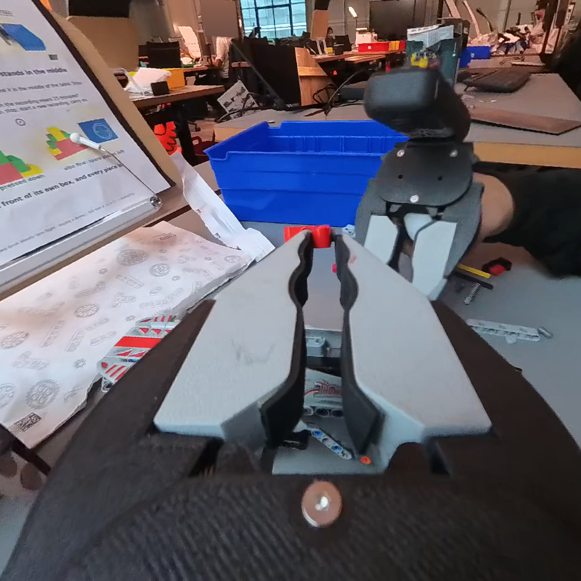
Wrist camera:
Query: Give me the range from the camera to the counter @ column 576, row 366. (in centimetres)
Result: 23.3
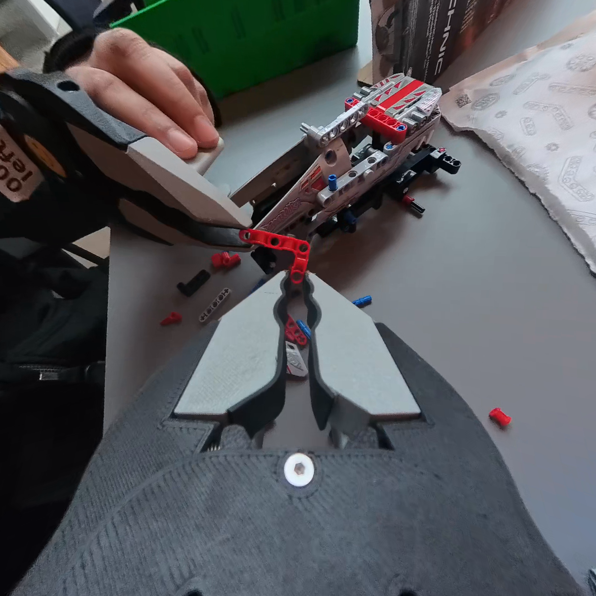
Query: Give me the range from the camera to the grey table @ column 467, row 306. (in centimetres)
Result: 17.9
